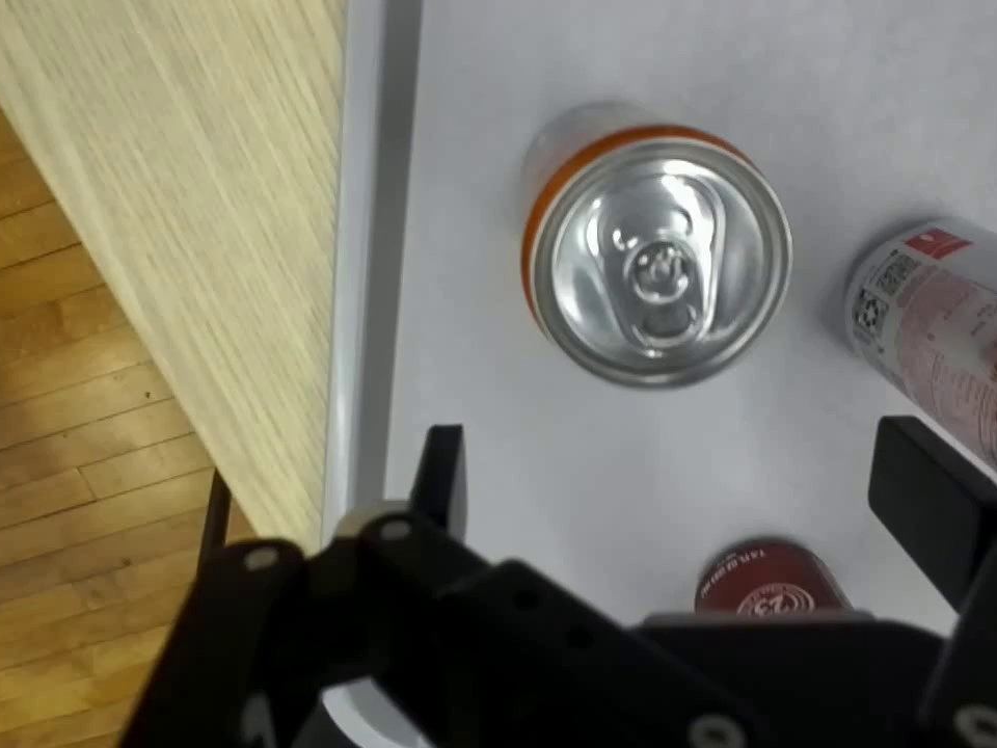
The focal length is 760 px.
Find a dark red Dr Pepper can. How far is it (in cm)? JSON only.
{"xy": [770, 582], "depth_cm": 27.5}
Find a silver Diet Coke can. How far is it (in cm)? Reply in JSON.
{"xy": [988, 332], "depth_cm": 18.9}
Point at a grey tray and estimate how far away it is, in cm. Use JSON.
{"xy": [531, 447], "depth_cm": 28.7}
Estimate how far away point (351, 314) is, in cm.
25.0
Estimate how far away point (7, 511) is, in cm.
114.1
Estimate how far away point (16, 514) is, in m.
1.14
